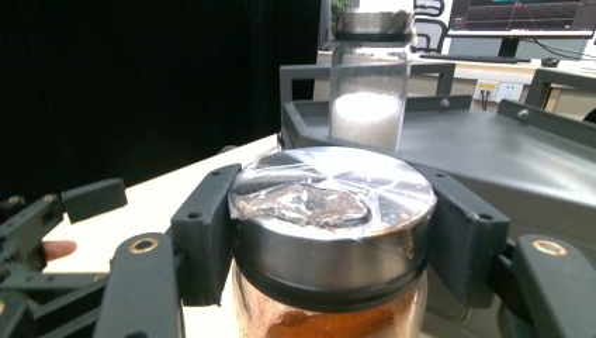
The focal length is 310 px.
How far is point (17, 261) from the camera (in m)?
0.183
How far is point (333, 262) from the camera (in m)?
0.067
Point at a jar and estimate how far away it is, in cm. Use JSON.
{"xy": [332, 204], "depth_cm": 7.8}
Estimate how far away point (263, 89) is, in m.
1.612
